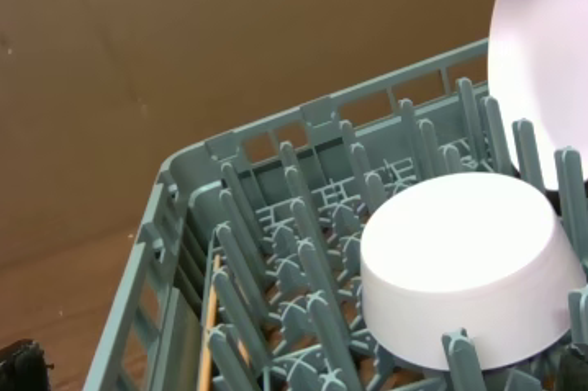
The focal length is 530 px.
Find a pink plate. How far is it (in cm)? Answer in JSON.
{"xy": [578, 23], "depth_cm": 36.0}
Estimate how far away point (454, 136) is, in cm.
49.5
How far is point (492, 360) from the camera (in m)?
0.239
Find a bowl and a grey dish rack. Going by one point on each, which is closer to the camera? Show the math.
Bowl: at (465, 252), depth: about 25.2 cm
Grey dish rack: at (277, 275), depth: about 40.1 cm
Compare the depths: 25.2 < 40.1
Closer to the camera: bowl
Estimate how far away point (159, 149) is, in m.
0.615
